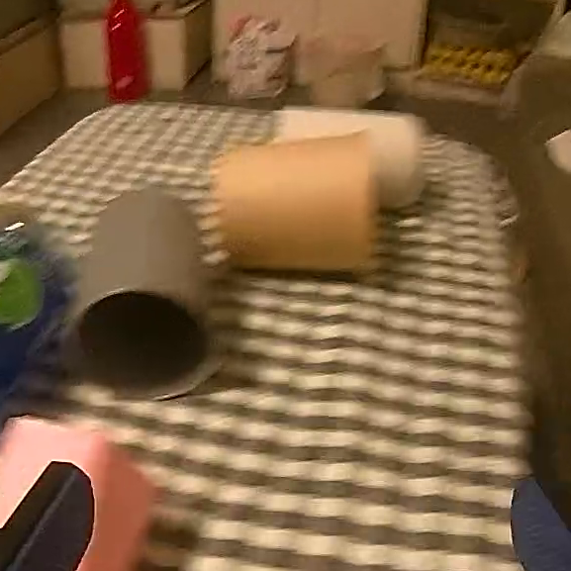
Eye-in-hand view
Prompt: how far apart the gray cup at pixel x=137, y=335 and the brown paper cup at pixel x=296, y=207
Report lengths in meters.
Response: 0.111

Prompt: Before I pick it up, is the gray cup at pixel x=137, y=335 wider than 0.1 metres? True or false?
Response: false

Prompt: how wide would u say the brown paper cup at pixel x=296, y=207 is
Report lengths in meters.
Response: 0.089

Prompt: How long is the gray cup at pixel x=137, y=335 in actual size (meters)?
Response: 0.109

